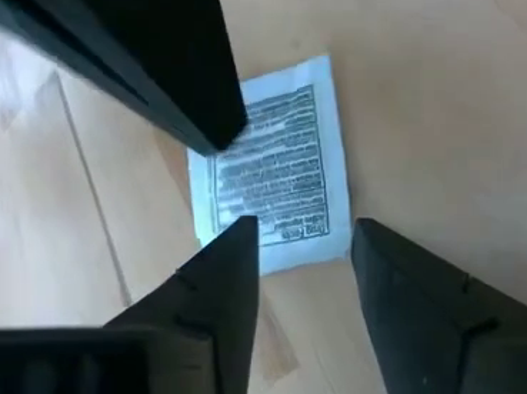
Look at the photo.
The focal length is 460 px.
the white packet lateral offset from jaws	0.9 cm to the left.
wrist frame vert delta from the gripper's centerline to the white packet	1.6 cm up.
viewer distance to the white packet	10.8 cm.
